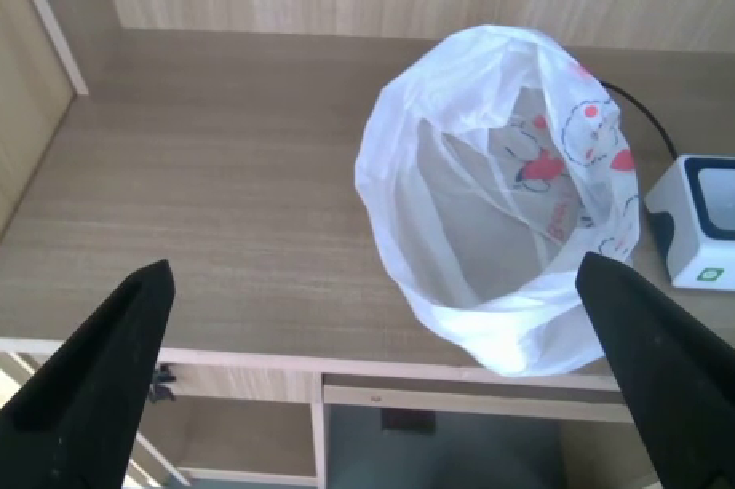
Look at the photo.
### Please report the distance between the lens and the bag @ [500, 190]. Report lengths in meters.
approx. 0.540 m

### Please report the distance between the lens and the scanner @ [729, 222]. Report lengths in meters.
approx. 0.455 m

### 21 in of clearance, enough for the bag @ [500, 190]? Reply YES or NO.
YES

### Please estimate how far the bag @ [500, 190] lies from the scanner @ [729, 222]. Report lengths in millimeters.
approx. 197 mm

